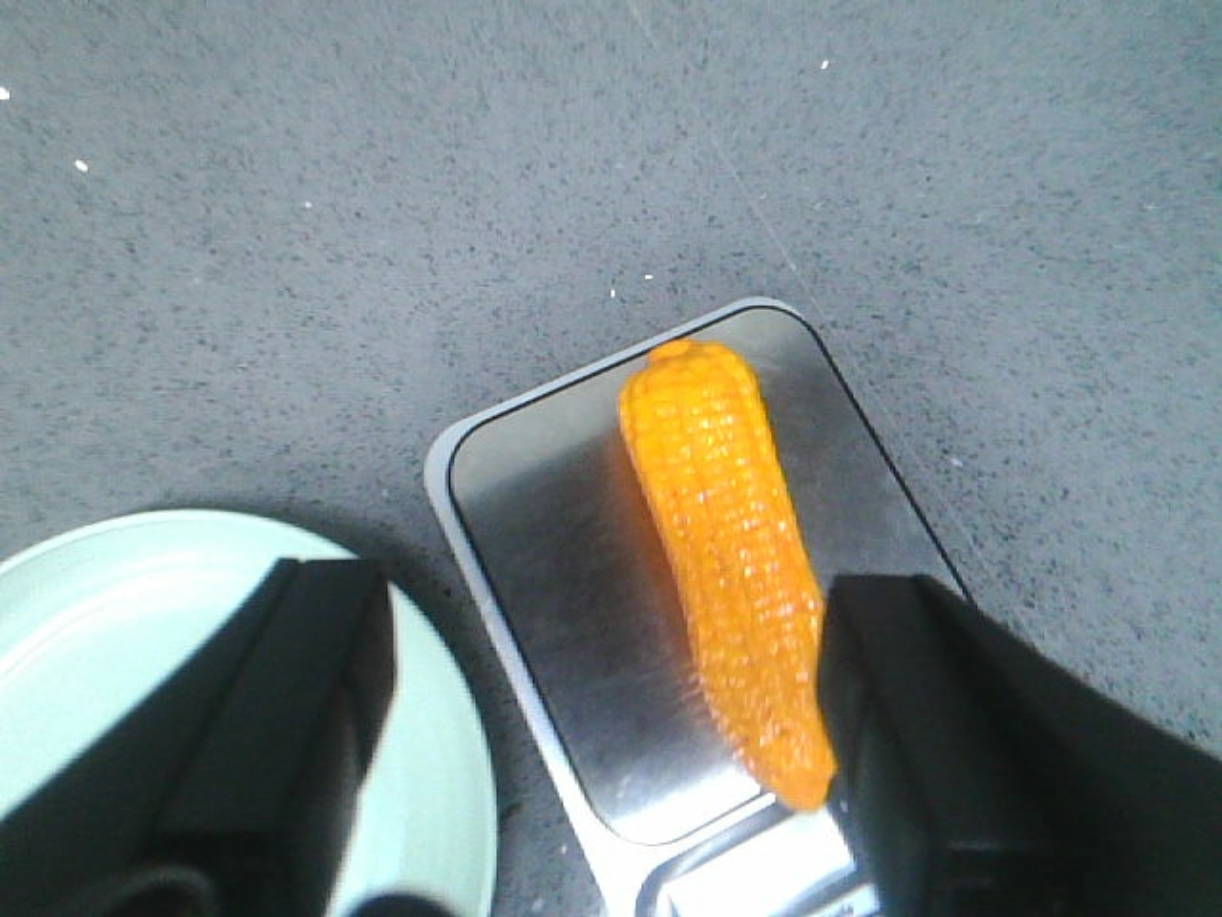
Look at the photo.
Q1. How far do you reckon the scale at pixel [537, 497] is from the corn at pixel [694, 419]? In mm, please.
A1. about 63 mm

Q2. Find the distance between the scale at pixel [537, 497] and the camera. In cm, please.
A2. about 29.9 cm

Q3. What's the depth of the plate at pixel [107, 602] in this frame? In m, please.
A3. about 0.303 m

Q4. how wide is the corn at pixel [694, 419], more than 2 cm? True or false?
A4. true

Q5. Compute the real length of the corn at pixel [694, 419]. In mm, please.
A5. about 138 mm

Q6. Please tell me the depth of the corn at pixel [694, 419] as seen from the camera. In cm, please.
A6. about 26.7 cm

